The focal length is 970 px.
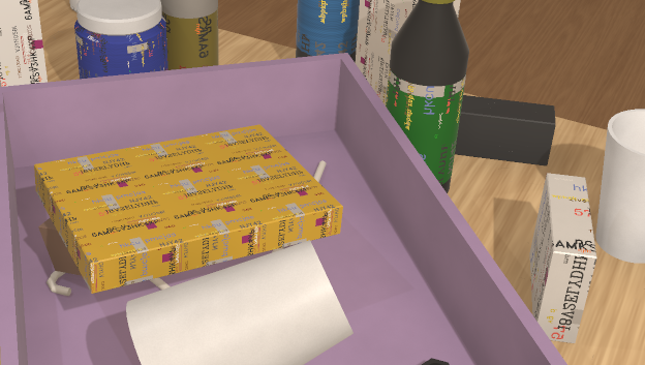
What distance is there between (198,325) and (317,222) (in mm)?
145

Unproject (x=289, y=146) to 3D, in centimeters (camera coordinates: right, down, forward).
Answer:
(-2.9, -3.2, 85.0)

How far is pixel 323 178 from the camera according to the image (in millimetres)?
810

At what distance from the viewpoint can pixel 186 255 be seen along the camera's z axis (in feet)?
2.00

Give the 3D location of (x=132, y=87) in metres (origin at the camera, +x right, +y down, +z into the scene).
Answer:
(-0.156, -0.078, 0.793)

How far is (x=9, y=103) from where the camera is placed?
768 mm

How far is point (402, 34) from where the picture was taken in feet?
2.40

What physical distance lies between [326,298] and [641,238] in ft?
0.98

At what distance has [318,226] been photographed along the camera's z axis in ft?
2.15

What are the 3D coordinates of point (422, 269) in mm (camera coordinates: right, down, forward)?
(73, 64, 713)

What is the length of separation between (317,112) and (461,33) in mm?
176

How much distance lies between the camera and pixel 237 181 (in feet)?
2.20

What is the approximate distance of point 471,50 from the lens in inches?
101.82

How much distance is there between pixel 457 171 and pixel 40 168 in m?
0.35

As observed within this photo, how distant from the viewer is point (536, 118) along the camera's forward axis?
0.83 metres

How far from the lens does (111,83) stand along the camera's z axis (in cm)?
78.5
